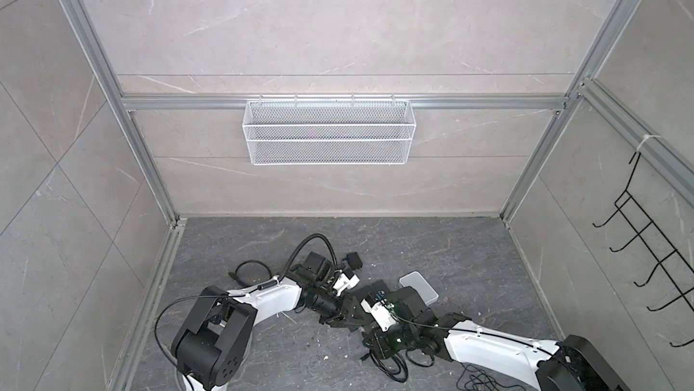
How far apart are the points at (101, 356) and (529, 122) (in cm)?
132.2
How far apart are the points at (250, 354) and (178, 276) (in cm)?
35.9
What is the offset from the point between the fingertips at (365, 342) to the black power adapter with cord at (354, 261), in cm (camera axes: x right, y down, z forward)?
-0.8, -19.4, 21.5
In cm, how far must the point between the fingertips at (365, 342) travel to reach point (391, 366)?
9.3
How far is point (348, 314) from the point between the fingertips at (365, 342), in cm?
11.4
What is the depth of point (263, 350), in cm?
92.1
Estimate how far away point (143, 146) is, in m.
1.037
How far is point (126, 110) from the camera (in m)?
0.941
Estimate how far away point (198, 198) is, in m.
1.225
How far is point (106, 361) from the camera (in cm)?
90.6
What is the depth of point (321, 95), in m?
0.930
